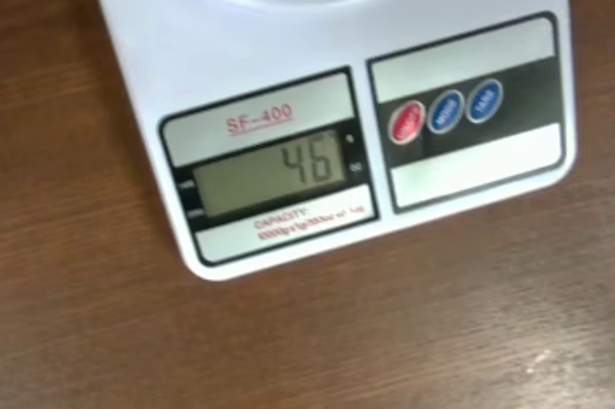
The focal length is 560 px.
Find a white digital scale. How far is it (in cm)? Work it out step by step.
Pixel: (349, 81)
Edge pixels: (135, 115), (574, 115)
Apparent size = 574 − 135 = 439 px
Actual size ≈ 15.6 cm
Distance from the camera = focal length × actual size ÷ apparent size = 560 × 15.6 ÷ 439 = 19.9 cm
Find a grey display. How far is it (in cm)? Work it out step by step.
Pixel: (296, 166)
Edge pixels: (201, 193), (340, 154)
Apparent size = √((340 − 201)² + (193 − 154)²) = 144 px
Actual size ≈ 5.1 cm
Distance from the camera = focal length × actual size ÷ apparent size = 560 × 5.1 ÷ 144 = 19.8 cm
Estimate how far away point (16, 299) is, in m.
0.218
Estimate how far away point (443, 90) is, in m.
0.195
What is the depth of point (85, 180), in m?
0.211
